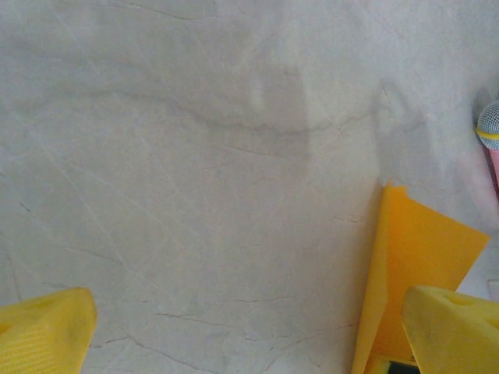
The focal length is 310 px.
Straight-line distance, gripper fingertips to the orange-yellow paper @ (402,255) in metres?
approx 0.200 meters
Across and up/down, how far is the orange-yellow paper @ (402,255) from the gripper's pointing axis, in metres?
0.127 meters to the right, 0.084 meters down
